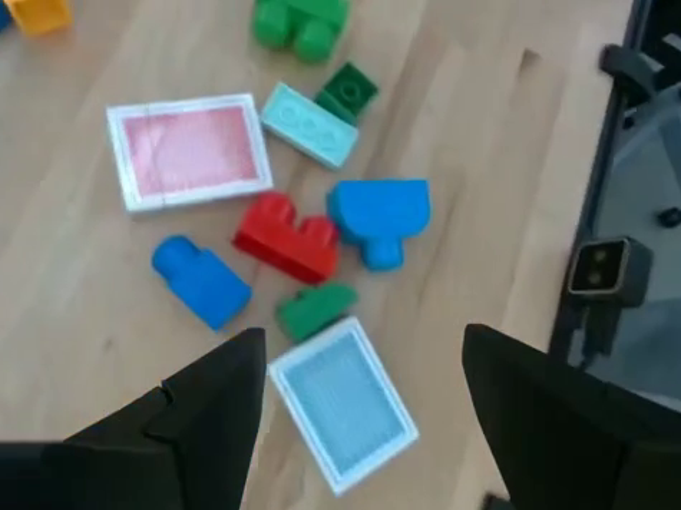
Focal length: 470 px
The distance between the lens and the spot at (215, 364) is 0.083 metres.
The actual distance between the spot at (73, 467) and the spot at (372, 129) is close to 0.329 metres.
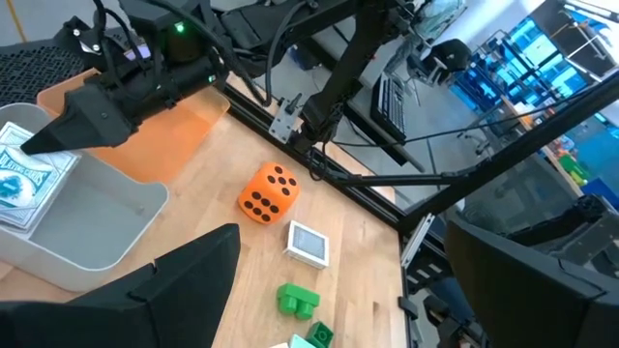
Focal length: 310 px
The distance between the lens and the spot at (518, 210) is 1.590 metres.
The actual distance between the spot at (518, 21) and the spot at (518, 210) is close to 3.771 metres.
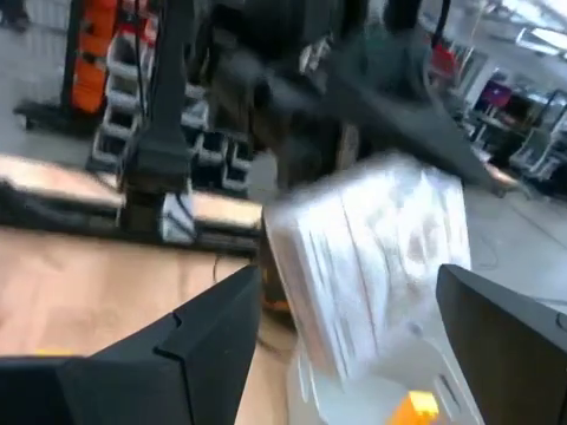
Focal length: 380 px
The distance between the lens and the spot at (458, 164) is 0.139 metres.
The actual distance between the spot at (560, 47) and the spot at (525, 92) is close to 0.621 metres.
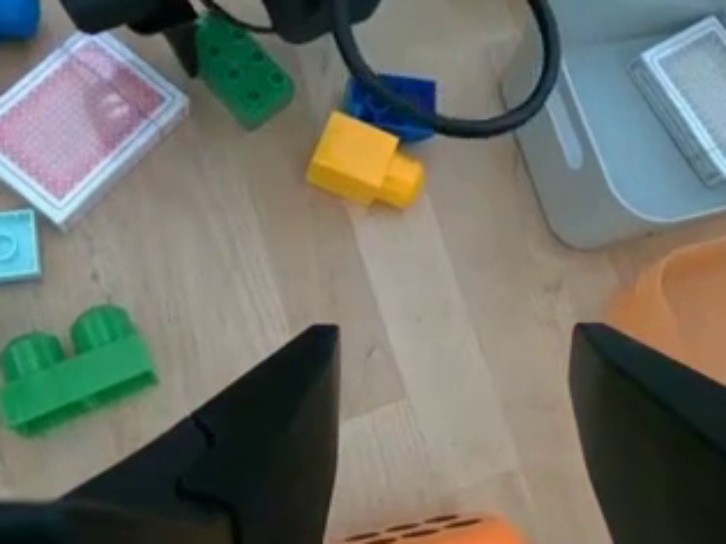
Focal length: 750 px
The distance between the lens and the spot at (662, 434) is 0.077 metres.
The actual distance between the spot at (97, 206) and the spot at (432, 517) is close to 0.226 metres.
